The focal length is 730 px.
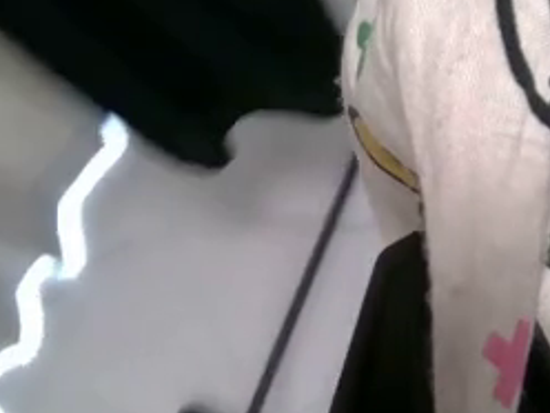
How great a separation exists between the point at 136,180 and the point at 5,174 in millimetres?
229

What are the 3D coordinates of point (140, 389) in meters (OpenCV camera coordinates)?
(-0.241, 0.330, 1.309)

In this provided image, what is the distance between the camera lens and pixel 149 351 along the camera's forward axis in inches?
52.26

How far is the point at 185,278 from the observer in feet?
4.420

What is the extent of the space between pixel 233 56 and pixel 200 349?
25.08 inches

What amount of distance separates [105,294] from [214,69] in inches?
27.61

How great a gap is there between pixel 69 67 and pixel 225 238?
0.601m

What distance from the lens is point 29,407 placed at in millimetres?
1383

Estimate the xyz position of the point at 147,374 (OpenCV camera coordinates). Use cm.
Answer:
(-22.9, 30.3, 131.4)

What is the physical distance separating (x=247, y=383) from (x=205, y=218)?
321 mm

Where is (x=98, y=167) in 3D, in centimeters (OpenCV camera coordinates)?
(-34.2, -7.3, 148.1)

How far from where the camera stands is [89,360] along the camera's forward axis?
1.367 m

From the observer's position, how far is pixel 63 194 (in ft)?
4.845

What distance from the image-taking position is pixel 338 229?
49.12 inches

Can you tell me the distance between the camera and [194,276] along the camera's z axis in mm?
1341

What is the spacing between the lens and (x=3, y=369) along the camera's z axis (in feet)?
4.666

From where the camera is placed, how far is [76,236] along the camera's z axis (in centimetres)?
145.8
